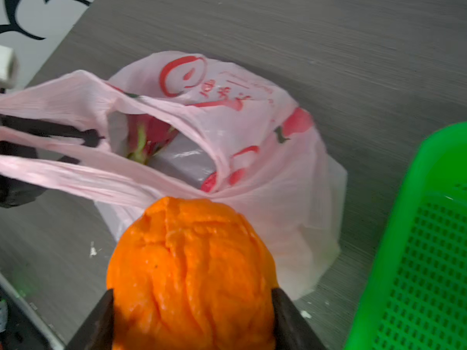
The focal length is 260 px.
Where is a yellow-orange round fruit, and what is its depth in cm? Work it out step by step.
Pixel: (190, 273)
Endpoints: (113, 289), (271, 289)
Span in pixels = 271 - 113 = 158 px
Physical span ~ 5.1 cm
Depth = focal length * physical span / span in pixels = 260 * 5.1 / 158 = 8.4 cm
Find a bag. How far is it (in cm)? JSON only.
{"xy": [276, 176], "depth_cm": 21.5}
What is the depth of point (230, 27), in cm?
46.2
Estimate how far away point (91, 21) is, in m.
0.56
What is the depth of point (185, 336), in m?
0.07
